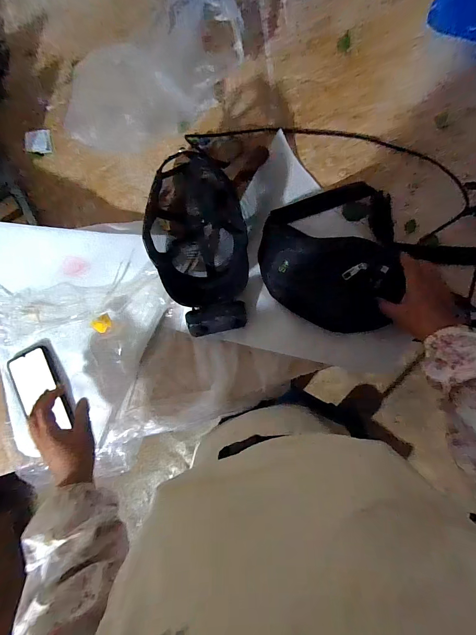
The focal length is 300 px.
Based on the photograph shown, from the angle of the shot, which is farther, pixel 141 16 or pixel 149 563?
pixel 141 16

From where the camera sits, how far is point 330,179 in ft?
1.837

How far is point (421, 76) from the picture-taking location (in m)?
0.554

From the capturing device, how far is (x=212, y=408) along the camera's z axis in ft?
1.696

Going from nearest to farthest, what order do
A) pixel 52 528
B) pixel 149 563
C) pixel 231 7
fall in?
pixel 149 563
pixel 52 528
pixel 231 7

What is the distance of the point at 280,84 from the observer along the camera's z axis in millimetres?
585

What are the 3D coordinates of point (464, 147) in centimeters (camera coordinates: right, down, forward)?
(40.6, -30.4, 53.4)

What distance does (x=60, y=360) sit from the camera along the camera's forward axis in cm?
53.5

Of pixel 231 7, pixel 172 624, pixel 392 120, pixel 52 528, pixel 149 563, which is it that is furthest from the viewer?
pixel 392 120

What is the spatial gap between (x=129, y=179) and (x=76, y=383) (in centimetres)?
39.4

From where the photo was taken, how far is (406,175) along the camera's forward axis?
0.542 meters

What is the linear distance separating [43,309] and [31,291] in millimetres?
44

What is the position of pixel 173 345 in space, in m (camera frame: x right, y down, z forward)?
(-0.118, 0.051, 0.547)

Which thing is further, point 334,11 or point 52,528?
point 334,11

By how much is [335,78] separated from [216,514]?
0.739 m

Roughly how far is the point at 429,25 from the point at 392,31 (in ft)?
0.204

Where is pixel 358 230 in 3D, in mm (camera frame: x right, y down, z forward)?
(219, -159, 543)

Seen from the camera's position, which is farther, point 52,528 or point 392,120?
point 392,120

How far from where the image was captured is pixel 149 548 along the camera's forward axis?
0.825 feet

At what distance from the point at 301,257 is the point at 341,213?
0.436ft

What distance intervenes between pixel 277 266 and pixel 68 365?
411mm

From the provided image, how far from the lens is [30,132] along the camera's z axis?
607 mm

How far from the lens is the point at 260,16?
1.969ft
